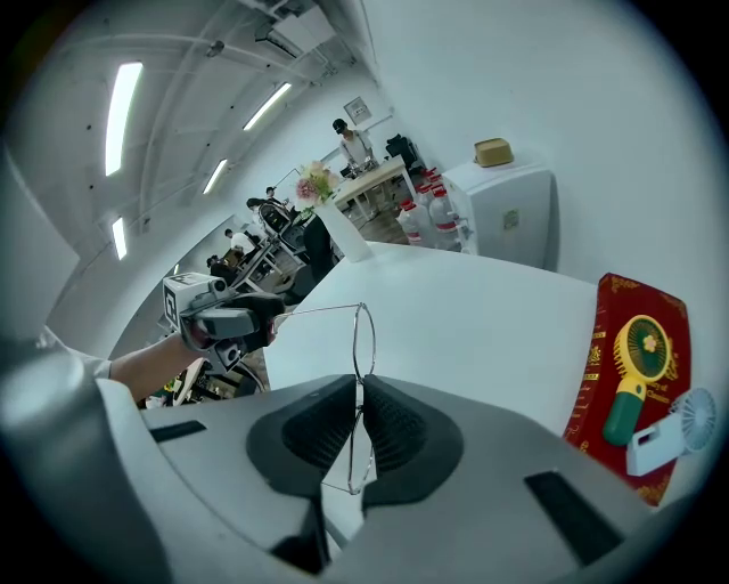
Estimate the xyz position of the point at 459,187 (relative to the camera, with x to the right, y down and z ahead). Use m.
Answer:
(0.298, -0.308, 0.441)

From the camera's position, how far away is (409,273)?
45.1 centimetres

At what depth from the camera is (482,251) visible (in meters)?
0.510

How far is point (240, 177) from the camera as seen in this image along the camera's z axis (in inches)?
164.21

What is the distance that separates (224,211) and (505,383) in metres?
7.004

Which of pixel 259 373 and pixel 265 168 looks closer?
pixel 259 373

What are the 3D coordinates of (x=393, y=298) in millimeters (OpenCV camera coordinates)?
(79, 23, 425)

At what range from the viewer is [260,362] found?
7.134 ft

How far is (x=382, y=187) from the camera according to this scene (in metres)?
2.948

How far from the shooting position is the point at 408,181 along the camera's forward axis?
5.739ft

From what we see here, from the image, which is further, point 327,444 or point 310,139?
point 310,139

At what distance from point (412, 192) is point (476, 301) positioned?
1.961 m

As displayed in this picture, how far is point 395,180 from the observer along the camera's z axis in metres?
3.817

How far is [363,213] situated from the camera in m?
3.041

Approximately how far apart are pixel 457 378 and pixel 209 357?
368 millimetres

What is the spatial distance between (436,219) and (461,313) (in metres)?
1.409

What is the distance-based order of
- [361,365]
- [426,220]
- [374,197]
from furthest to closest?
1. [374,197]
2. [426,220]
3. [361,365]
